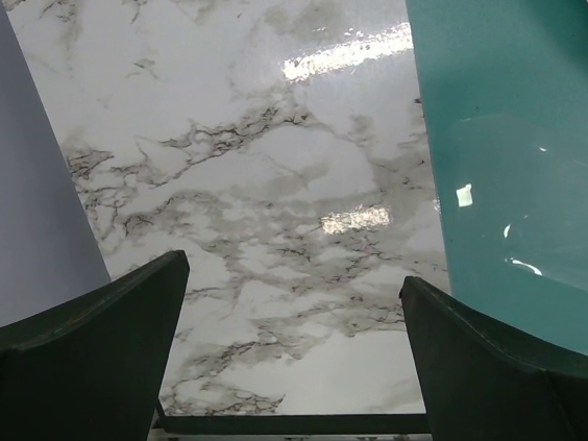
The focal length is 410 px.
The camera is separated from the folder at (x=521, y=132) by 220 millimetres.
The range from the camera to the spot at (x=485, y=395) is 78 millimetres.
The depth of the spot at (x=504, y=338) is 84 millimetres.
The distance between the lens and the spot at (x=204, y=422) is 357 millimetres.
